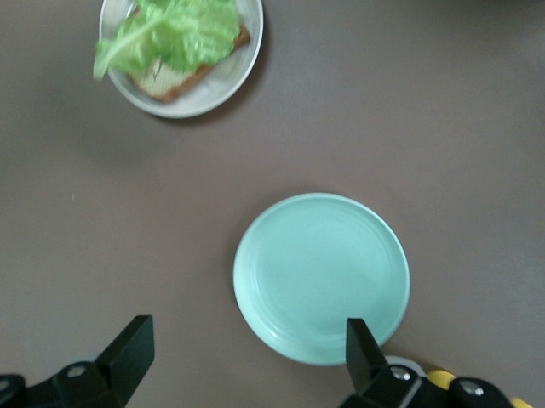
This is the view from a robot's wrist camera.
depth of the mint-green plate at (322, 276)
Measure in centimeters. ~39.1 cm
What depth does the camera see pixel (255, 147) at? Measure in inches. ~15.7 in
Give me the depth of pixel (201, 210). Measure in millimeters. ~416 mm
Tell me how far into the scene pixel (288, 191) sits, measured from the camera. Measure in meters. ~0.396 m
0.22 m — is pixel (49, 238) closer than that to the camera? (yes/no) no
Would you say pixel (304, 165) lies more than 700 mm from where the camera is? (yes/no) no
